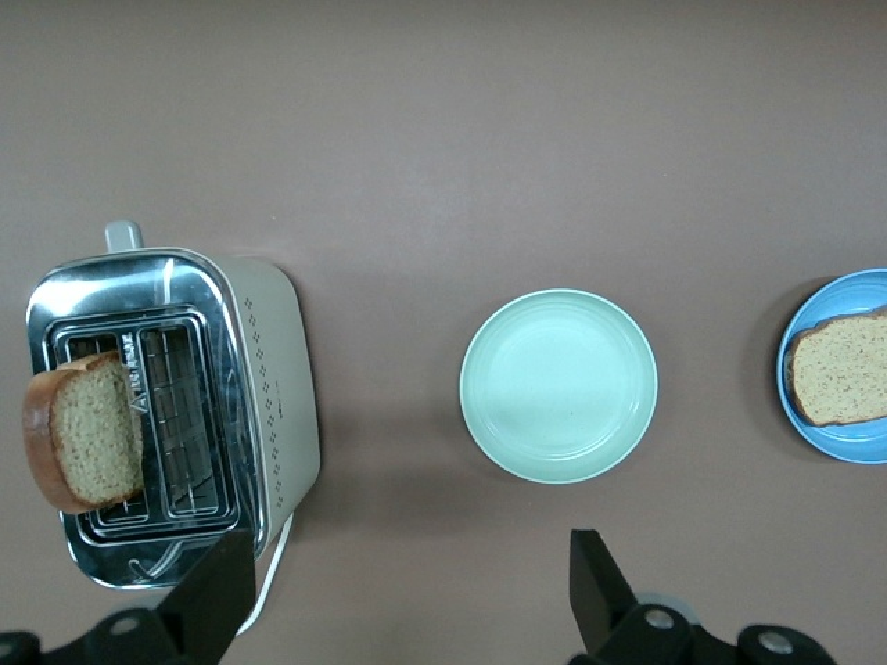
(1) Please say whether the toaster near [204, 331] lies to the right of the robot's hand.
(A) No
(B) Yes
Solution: (A)
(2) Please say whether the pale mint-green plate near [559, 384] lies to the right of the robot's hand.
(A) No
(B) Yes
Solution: (B)
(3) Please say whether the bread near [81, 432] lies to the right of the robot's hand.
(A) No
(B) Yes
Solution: (A)
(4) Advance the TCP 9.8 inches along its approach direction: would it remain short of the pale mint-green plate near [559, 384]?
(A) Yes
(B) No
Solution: (A)
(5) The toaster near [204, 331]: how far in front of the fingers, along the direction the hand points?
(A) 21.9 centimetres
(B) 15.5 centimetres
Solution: (A)
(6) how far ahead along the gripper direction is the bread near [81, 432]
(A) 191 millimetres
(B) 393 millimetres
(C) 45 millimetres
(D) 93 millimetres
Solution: (A)
